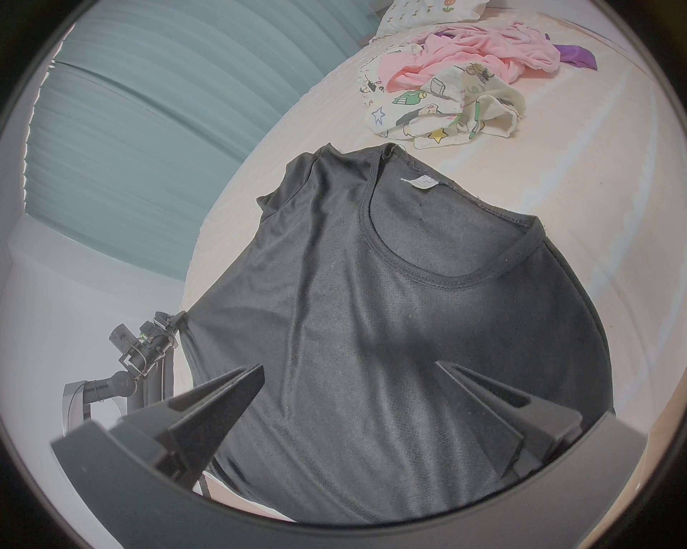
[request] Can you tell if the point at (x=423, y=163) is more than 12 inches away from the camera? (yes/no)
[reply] no
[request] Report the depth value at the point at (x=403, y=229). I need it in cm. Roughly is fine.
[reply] It's roughly 15 centimeters from the lens.
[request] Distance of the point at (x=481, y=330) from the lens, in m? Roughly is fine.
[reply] The depth is 0.10 meters.
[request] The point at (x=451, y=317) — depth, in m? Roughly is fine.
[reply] 0.11 meters.
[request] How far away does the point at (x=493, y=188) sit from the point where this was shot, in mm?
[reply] I'd estimate 118 millimeters.
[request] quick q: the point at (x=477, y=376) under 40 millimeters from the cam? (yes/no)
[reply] no
